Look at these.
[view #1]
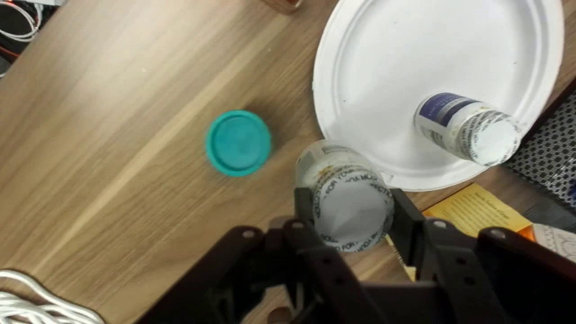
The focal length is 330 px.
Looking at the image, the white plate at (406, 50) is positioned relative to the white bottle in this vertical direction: up.
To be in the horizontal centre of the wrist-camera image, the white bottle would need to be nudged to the left.
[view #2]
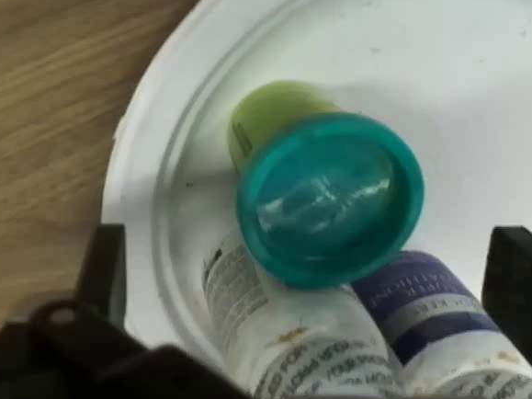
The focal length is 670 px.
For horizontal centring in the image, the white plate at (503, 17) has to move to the left.
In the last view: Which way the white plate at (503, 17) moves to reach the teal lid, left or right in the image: left.
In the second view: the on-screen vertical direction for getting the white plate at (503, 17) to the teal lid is down
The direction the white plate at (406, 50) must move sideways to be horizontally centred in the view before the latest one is left.
